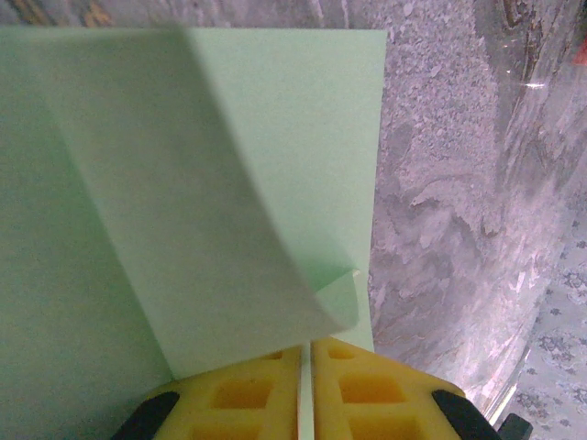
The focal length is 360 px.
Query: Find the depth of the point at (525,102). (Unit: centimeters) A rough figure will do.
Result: ~17 centimeters
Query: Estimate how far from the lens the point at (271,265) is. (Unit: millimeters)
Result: ~75 millimeters
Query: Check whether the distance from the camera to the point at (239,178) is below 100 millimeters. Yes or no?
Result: yes
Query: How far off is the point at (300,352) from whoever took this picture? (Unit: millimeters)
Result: ~83 millimeters
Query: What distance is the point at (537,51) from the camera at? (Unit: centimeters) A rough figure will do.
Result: ~16 centimeters
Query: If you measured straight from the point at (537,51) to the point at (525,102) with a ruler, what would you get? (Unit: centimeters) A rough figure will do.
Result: ~2 centimeters
